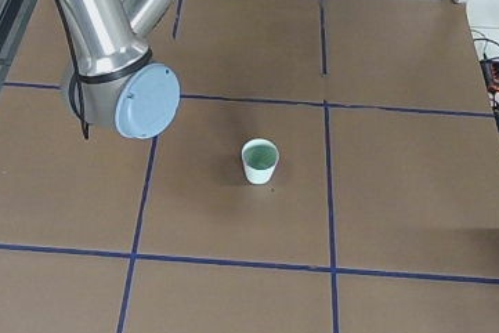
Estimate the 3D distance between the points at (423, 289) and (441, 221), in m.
0.156
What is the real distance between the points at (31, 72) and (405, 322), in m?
1.024
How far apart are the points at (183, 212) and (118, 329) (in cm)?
25.7
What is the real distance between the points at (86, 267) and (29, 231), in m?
0.150
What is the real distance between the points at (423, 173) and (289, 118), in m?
0.324
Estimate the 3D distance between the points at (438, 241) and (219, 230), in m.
0.448
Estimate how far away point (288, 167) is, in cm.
114.1
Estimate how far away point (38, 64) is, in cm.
130.6
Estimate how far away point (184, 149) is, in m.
1.165
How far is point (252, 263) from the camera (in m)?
1.013
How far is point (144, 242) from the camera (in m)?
1.038
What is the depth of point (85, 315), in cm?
95.7
